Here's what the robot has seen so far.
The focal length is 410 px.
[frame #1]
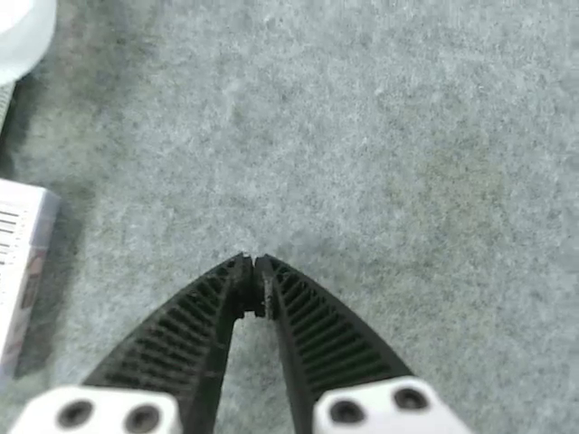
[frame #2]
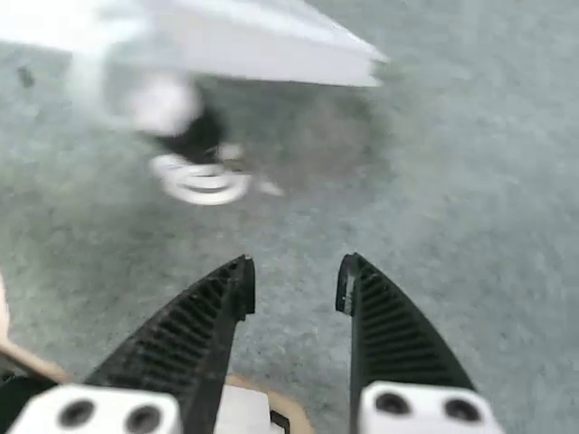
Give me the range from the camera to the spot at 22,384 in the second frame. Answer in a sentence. The spot at 22,384 in the second frame has a depth from the camera of 247 millimeters.
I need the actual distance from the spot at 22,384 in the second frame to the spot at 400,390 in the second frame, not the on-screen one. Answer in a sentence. The 3D distance between the spot at 22,384 in the second frame and the spot at 400,390 in the second frame comes to 257 millimeters.
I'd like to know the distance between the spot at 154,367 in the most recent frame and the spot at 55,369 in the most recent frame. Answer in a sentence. Between the spot at 154,367 in the most recent frame and the spot at 55,369 in the most recent frame, the distance is 210 millimeters.
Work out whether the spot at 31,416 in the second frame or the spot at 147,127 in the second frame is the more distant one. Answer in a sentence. Of the spot at 31,416 in the second frame and the spot at 147,127 in the second frame, the one with the larger depth is the spot at 147,127 in the second frame.
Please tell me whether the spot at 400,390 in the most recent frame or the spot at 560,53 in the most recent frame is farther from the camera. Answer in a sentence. As for the spot at 400,390 in the most recent frame and the spot at 560,53 in the most recent frame, the farther away is the spot at 560,53 in the most recent frame.
